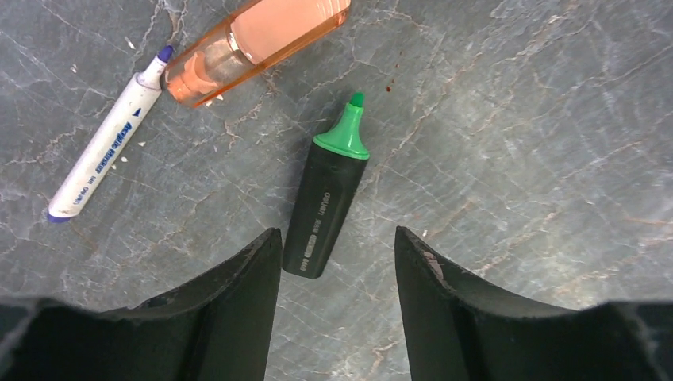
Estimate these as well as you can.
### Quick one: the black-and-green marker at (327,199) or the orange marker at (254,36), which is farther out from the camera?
The black-and-green marker lies farther out.

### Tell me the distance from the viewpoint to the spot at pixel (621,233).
I'd say 0.184 m.

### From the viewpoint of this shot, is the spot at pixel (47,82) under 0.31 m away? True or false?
True.

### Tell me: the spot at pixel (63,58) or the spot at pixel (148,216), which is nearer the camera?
The spot at pixel (63,58) is in front.

